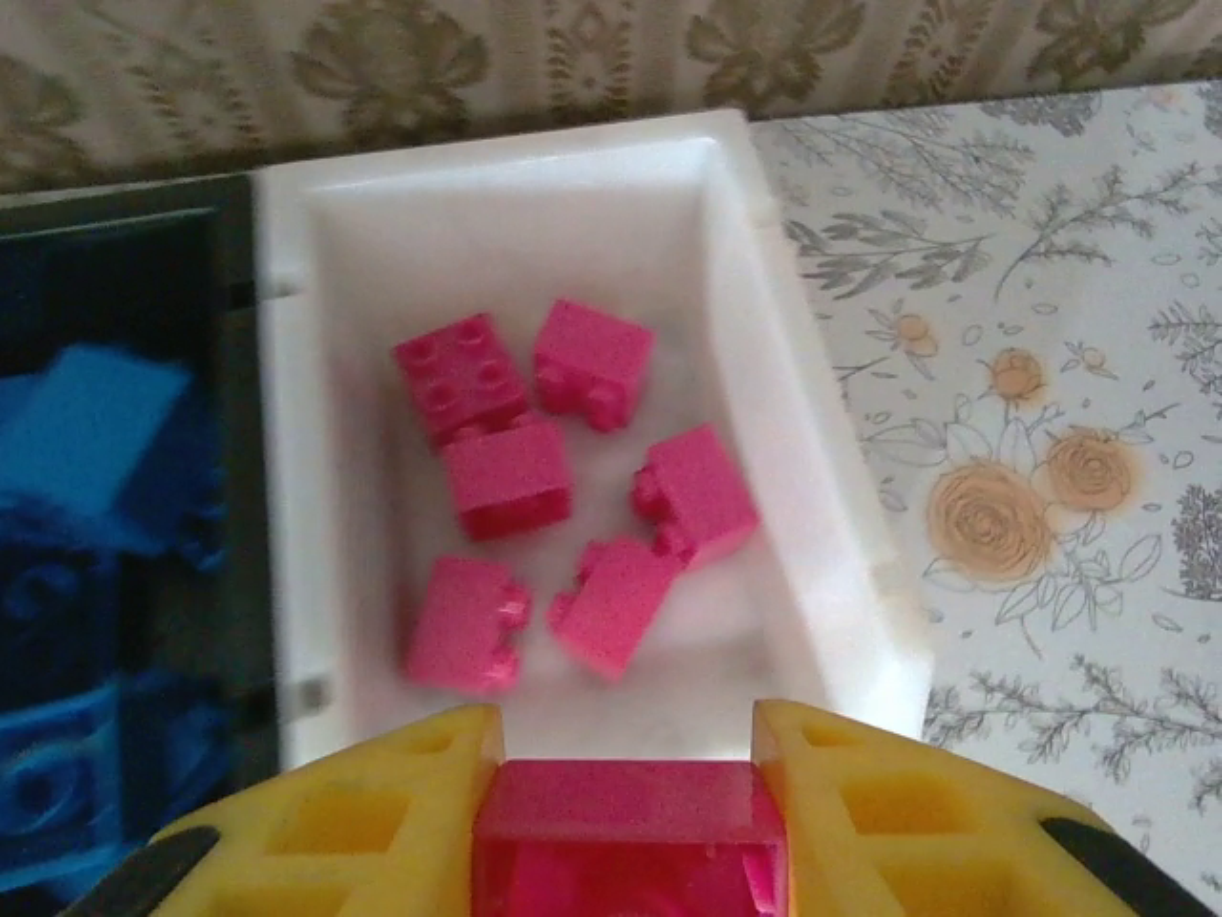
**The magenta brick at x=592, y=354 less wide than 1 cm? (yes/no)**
no

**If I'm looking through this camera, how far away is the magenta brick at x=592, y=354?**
Around 21.3 cm.

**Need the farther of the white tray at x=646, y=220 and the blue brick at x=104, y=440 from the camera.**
the white tray

